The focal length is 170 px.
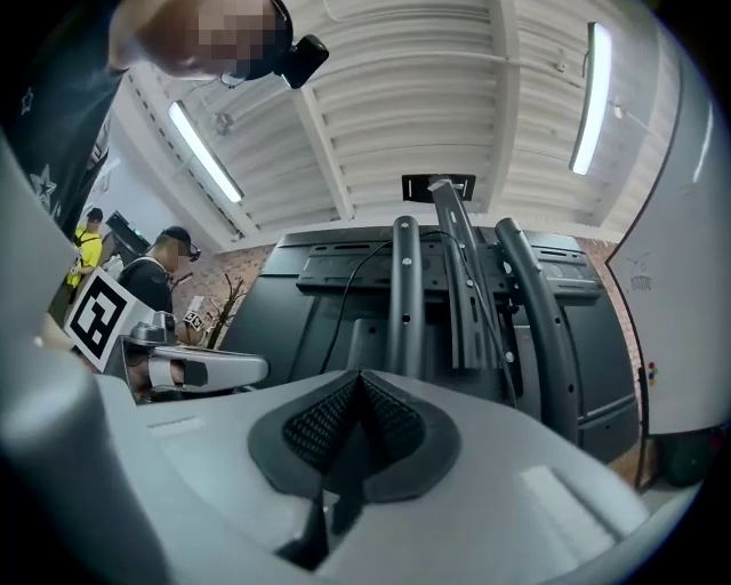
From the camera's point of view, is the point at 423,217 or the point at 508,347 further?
the point at 423,217

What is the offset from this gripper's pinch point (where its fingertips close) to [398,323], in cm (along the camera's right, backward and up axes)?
(4.9, -10.7, 0.8)

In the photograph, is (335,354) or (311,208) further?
(311,208)

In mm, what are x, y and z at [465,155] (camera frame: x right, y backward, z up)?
(862, -1149, 1126)

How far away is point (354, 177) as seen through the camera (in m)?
1.533

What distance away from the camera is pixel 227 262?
1.981 m

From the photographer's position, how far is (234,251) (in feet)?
6.828

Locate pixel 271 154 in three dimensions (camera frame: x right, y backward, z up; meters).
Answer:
(-0.931, -1.366, 1.332)

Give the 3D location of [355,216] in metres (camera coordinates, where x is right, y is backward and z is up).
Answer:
(-0.098, -1.905, 0.817)

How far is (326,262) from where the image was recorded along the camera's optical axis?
364 mm

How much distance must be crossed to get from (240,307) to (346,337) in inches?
14.31

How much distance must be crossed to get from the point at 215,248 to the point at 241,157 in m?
1.517

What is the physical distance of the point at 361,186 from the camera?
63.54 inches

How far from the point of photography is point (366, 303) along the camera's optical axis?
0.359 meters

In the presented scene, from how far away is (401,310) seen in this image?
0.221 metres

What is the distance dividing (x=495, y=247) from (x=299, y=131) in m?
1.786

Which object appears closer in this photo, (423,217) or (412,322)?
(412,322)

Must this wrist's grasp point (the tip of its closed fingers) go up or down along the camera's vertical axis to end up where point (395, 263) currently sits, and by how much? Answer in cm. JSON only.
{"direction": "up", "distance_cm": 9.2}

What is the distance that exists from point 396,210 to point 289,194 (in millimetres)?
1237

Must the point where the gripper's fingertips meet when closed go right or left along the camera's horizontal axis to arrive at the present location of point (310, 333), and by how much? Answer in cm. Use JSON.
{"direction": "left", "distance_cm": 11.0}

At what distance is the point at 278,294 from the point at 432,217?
155.1cm

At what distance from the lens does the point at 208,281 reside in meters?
1.878

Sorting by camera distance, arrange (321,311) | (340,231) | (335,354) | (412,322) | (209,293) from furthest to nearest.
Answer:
(209,293) > (340,231) > (321,311) > (335,354) > (412,322)

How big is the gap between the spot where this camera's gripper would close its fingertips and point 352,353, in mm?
203

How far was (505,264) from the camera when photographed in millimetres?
271

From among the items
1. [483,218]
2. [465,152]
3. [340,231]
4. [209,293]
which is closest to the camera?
[340,231]

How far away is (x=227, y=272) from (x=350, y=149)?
196.7cm
